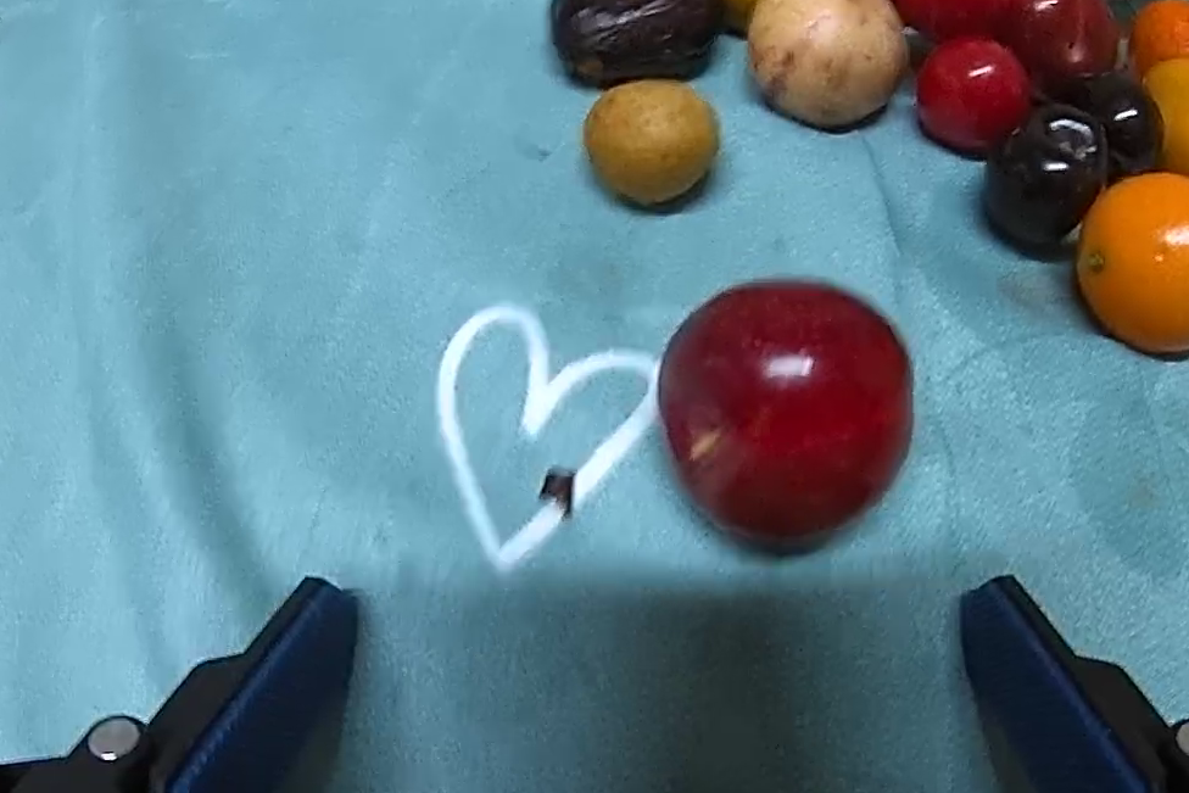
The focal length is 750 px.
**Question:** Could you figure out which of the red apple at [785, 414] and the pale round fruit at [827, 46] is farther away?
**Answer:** The pale round fruit

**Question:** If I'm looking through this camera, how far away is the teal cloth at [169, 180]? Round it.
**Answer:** 15 centimeters

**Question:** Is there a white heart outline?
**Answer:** Yes, there is.

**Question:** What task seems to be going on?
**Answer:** The gripper seems to be handling or sorting fruit on a cloth.

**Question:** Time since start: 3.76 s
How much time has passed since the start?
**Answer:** 3.76 seconds have passed since the start.

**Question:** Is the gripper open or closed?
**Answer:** The gripper is open.

